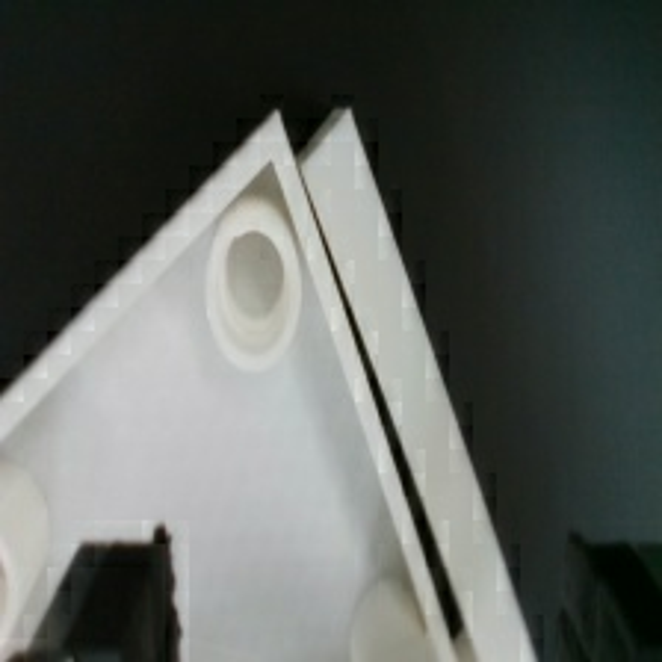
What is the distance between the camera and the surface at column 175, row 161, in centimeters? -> 18.0cm
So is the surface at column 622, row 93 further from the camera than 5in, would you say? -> yes
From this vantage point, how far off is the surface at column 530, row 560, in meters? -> 0.232m
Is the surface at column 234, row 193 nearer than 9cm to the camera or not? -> no
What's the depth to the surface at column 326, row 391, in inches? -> 7.9in
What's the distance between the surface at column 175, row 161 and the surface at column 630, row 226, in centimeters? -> 20.3cm
